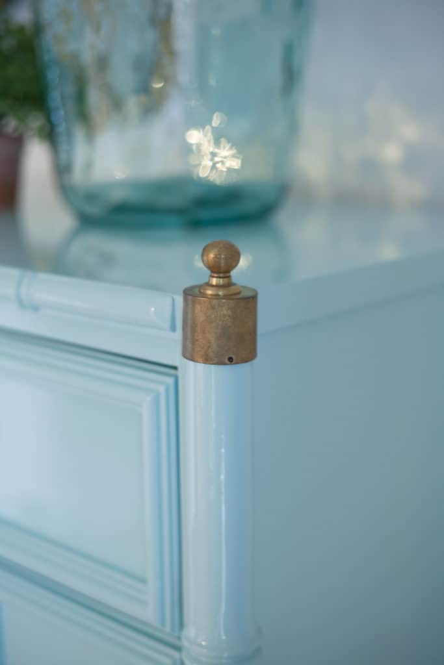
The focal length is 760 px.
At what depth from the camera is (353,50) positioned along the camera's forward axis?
0.72m

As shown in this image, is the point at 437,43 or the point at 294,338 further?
the point at 437,43

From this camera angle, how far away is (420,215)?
2.21ft

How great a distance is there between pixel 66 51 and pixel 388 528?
0.44 meters

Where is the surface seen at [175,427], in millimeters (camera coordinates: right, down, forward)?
(-24, 48, 385)

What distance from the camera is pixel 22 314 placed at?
1.45 ft

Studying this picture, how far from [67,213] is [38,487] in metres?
0.39

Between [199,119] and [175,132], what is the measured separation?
0.08 feet

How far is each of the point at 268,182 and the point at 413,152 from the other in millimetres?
162

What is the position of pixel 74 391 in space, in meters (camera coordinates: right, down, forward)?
(-0.08, 0.03, 0.43)

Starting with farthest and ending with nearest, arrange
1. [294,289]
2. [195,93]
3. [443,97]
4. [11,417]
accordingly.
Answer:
1. [443,97]
2. [195,93]
3. [11,417]
4. [294,289]

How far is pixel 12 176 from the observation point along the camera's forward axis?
2.69 feet

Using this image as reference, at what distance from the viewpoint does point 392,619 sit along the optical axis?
540 millimetres

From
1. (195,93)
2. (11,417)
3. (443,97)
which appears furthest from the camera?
(443,97)

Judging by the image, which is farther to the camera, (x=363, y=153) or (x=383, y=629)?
(x=363, y=153)

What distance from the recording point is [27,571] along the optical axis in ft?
1.65

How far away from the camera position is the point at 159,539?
1.31 ft

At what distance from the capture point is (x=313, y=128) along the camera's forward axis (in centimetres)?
78

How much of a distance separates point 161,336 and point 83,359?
0.07m

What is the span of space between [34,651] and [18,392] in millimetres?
178

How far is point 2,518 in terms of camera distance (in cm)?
50

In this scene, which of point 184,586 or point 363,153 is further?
point 363,153

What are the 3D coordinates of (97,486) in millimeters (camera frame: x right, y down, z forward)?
(-70, 87, 427)
